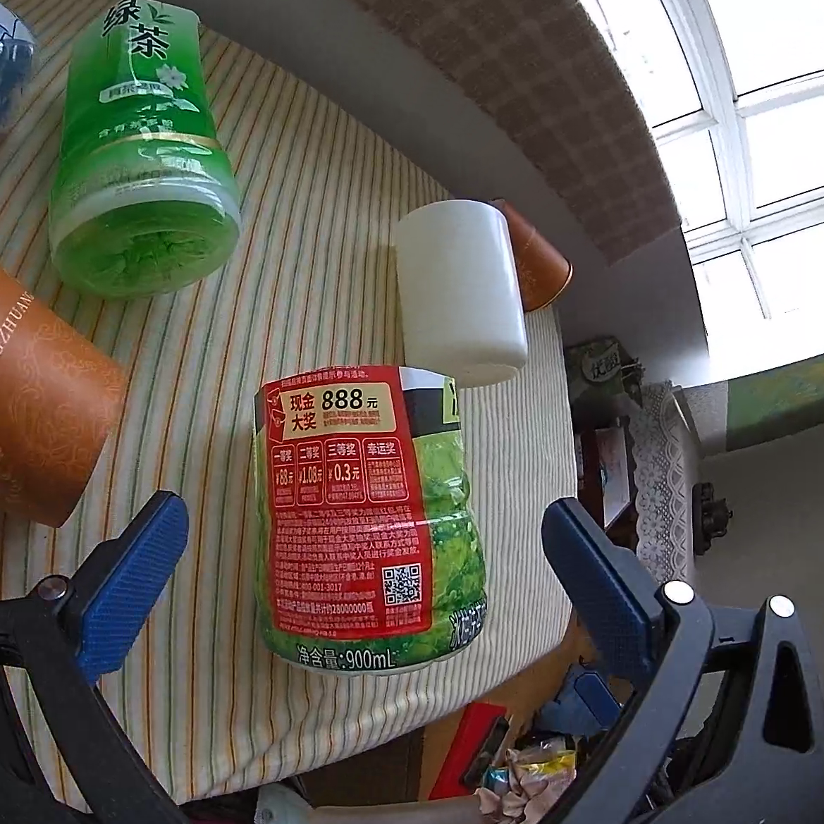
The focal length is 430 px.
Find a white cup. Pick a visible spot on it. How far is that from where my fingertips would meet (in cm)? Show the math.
Where the fingertips would meet: pixel (360, 489), depth ≈ 13.1 cm
White cup: pixel (459, 291), depth ≈ 22.0 cm
Forward = object depth − fingertip depth = 22.0 − 13.1 = 8.9 cm
Right of the fingertips ≈ 5.1 cm
Down from the fingertips ≈ -7.9 cm
Total distance = √(forward² + right² + down²) = √(8.9² + 5.1² + (-7.9)²) = 12.9 cm
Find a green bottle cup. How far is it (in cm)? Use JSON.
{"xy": [146, 214], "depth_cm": 10.4}
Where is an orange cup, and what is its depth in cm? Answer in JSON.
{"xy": [541, 268], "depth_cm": 32.6}
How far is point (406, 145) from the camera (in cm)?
36.0
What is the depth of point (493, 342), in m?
0.214
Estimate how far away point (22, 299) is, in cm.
8.1
